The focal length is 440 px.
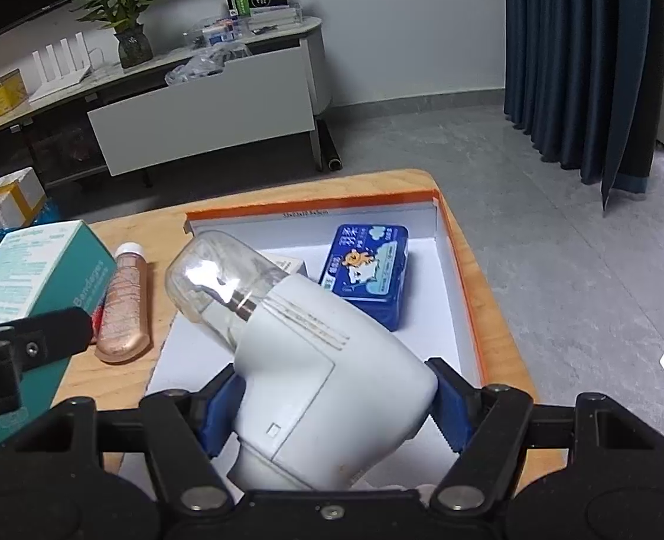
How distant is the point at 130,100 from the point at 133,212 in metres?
0.435

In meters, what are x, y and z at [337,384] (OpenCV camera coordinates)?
(0.001, 0.028, 0.105)

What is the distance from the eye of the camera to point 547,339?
2.454 ft

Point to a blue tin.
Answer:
(368, 273)

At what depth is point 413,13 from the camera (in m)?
1.378

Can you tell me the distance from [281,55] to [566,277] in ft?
2.812

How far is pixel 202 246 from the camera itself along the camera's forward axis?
5.15 inches

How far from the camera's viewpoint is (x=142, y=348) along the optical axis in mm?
327

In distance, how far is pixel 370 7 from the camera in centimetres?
135.9

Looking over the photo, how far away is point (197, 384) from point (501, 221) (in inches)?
36.65

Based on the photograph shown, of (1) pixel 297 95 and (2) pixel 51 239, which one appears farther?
(1) pixel 297 95

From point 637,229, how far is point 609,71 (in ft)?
1.386

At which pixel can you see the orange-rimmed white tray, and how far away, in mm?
[454, 264], 297 mm

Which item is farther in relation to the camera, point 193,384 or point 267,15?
point 267,15

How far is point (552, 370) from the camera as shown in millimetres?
696

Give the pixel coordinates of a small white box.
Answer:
[289,264]

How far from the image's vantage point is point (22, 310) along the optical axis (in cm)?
13.6

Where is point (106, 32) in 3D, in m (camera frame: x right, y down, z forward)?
(-0.804, -0.844, 1.253)

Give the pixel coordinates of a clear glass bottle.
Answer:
(125, 310)

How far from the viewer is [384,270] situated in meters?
0.312
